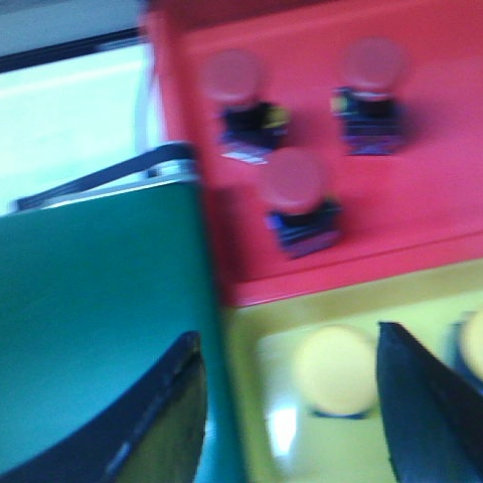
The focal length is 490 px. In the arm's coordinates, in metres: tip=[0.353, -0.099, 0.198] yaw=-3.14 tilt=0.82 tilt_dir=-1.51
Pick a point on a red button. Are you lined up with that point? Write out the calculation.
Red button: pixel (293, 186)
Where the gripper would land, going straight down: (319, 430)
Error right in the image: about -0.006 m
Error up in the image: about 0.106 m
Image right, in the arm's axes = (cos(yaw), sin(yaw)) = (cos(-3.14), sin(-3.14)) = (-1.000, -0.002)
Image up, in the arm's axes = (-sin(yaw), cos(yaw)) = (0.002, -1.000)
Move = error right * image right + error up * image up = -0.006 * (-1.000, -0.002) + 0.106 * (0.002, -1.000) = (0.006, -0.106) m
Target = tip + move = (0.353, -0.099) + (0.006, -0.106) = (0.359, -0.205) m
Length of the move = sqrt(0.006^2 + (-0.106)^2) = 0.106 m
Lined up (within 0.02 m)? 0.106 >= 0.02, so no
